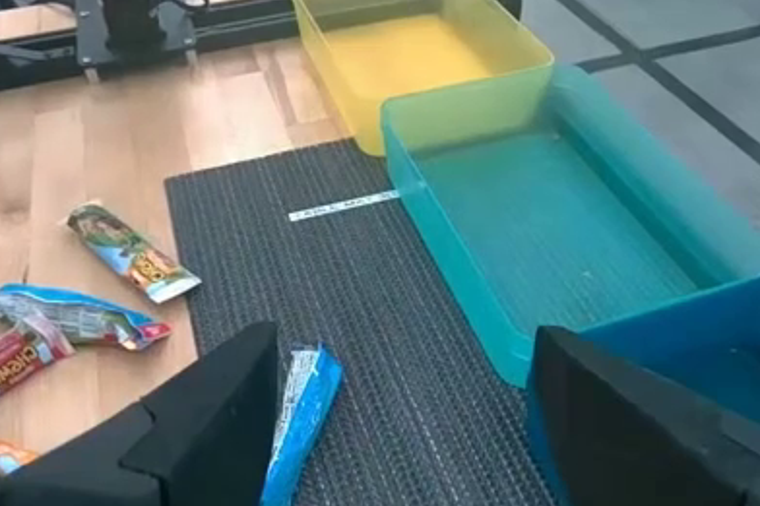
How much does the wrist need to advance for the fingertips to be even with the white strip at x=386, y=196? Roughly is fine. Tell me briefly.
I'd say 42 cm.
does the tool need to go right to center on the blue bin at x=753, y=342
Yep.
How far away from the viewer does the blue bin at x=753, y=342 sit? Roughly is fine. Tell me briefly.
I'd say 41 cm.
is it lined up with the white strip at x=386, y=196 within 4.3 cm or not
Nope.
